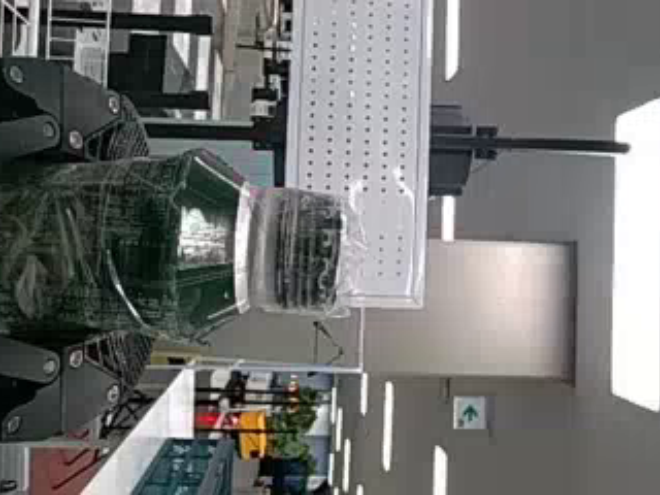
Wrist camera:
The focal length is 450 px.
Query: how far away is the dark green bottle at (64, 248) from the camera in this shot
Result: Somewhere near 11.3 centimetres.
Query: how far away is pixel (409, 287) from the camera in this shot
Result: Somewhere near 58.7 centimetres.
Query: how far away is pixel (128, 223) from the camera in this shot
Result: Somewhere near 11.0 centimetres.
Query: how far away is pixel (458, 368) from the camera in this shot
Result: Somewhere near 225.6 centimetres.
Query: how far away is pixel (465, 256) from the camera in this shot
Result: Somewhere near 228.9 centimetres.
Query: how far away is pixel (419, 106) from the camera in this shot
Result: Somewhere near 59.5 centimetres.
